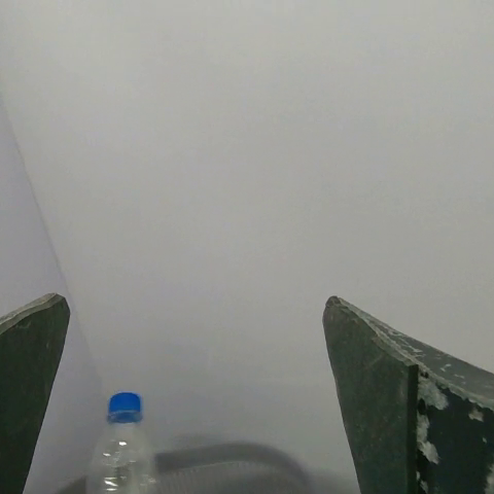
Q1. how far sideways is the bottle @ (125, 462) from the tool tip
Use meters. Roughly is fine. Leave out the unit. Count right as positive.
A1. -0.07

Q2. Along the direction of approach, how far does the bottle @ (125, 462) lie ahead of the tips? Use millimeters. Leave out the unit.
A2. 12

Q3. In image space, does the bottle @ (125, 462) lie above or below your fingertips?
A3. below

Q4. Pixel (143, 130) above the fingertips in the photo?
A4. yes

